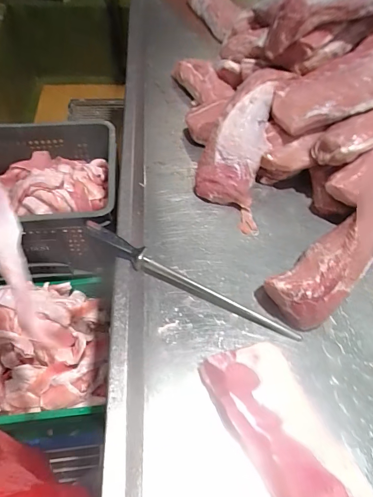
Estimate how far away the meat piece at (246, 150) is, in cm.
76.2
